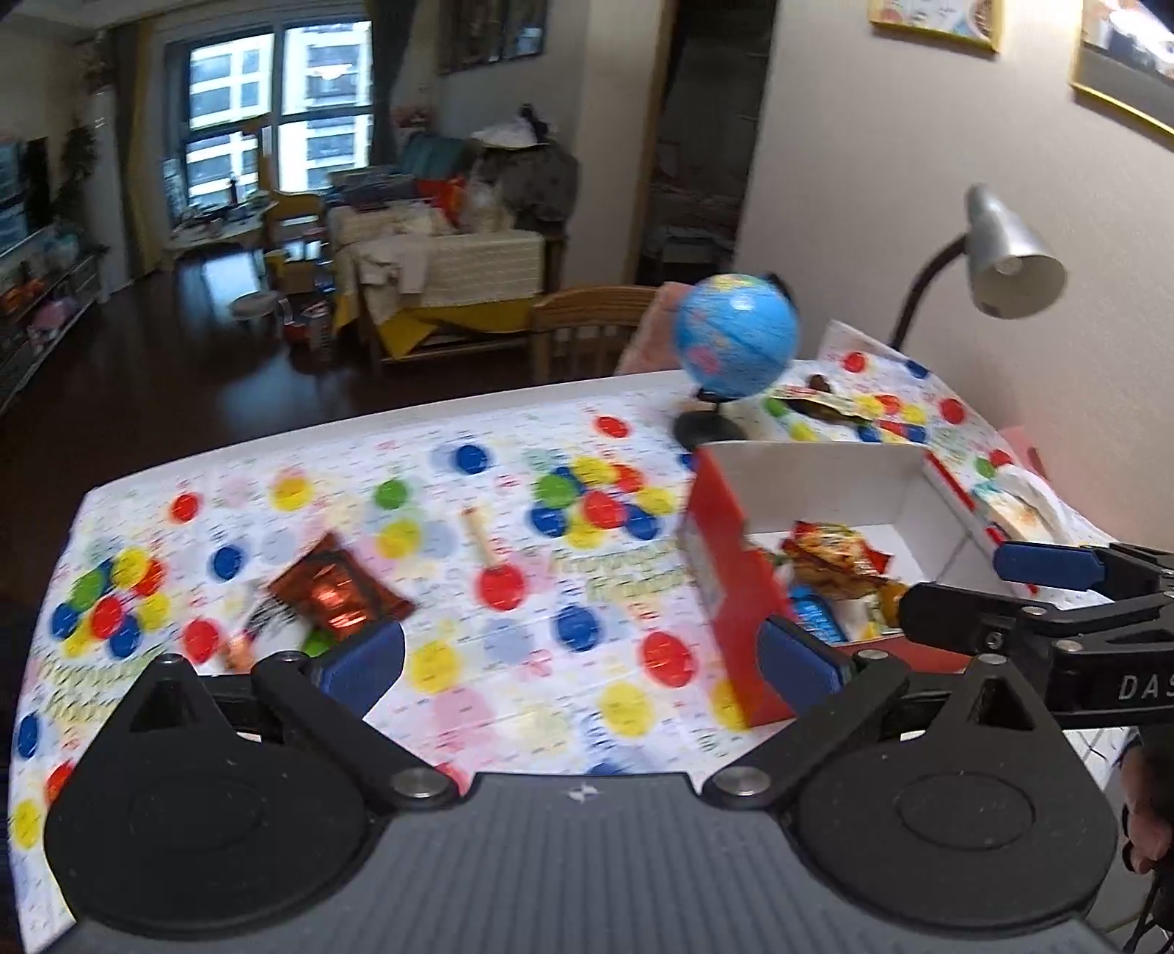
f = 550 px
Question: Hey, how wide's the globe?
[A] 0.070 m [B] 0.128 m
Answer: B

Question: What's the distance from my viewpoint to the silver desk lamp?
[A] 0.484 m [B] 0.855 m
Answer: A

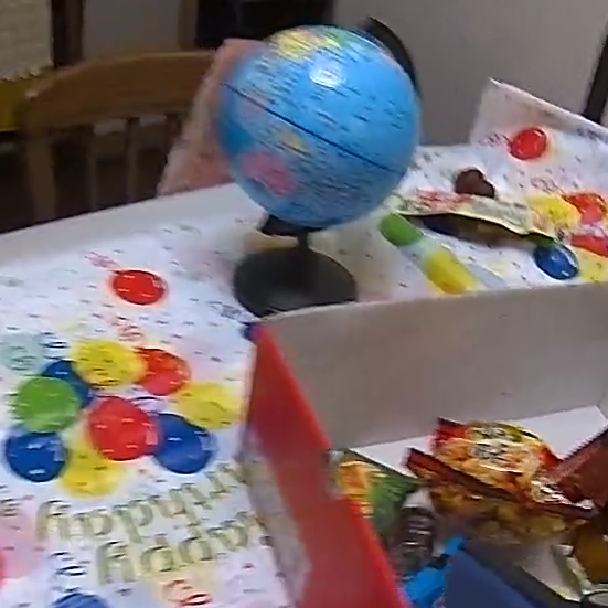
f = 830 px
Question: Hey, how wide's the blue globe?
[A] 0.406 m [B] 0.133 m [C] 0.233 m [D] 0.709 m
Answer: B

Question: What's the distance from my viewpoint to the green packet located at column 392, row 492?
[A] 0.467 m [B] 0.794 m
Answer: A

